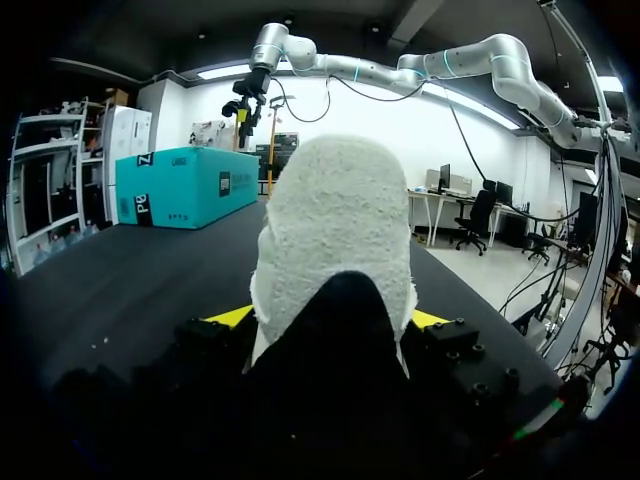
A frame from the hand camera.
point (302, 98) distance to camera	273cm.
point (485, 239) minus point (220, 82) depth	51cm.
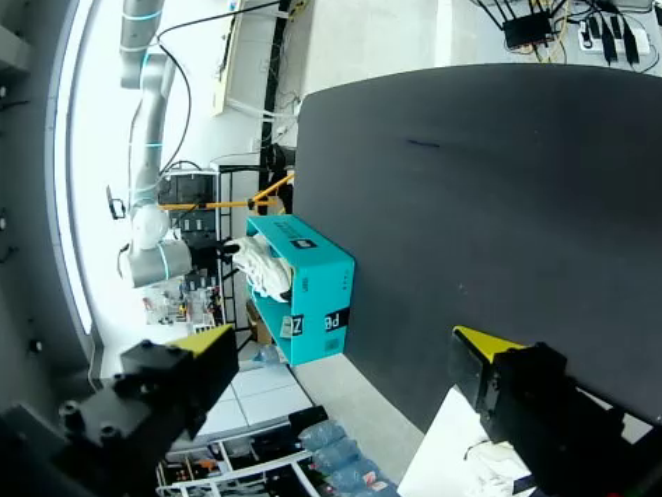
point (98, 191) distance to camera	246cm.
point (342, 450) minus point (273, 237) depth	144cm.
